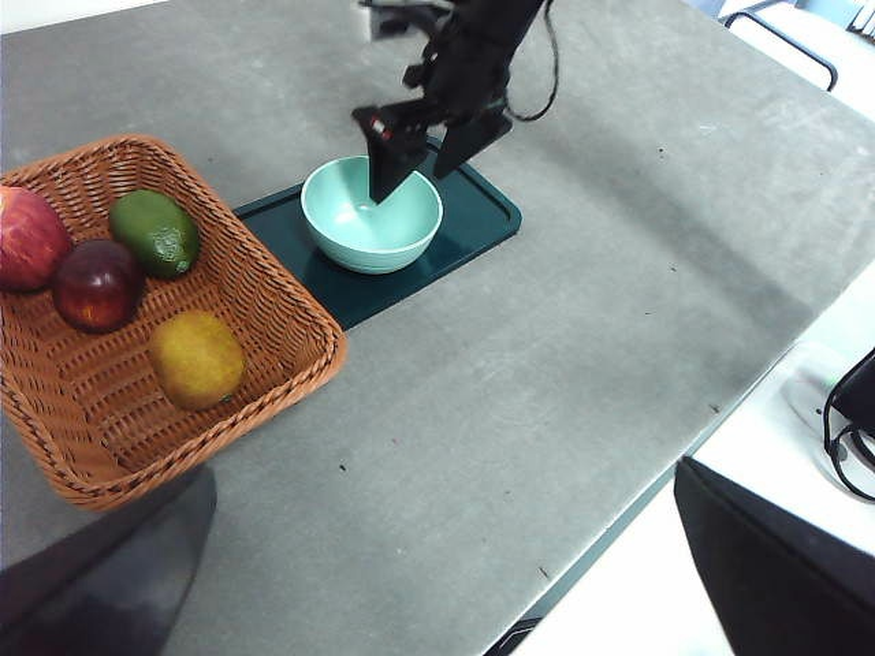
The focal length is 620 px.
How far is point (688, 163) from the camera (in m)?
0.746
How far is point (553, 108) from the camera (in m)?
0.768
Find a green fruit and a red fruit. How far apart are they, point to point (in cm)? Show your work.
Green fruit: at (146, 222), depth ≈ 47.2 cm
Red fruit: at (34, 239), depth ≈ 44.1 cm
Offset in the image plane ≈ 6.7 cm
Depth offset = 47.2 − 44.1 = 3.1 cm
Total distance = √(offset in the image plane² + depth offset²) = √(6.7² + 3.1²) = 7.4 cm
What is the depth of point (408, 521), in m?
0.433
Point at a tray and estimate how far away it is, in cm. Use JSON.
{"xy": [481, 217], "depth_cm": 62.5}
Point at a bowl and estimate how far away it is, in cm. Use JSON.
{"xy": [353, 224], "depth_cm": 58.4}
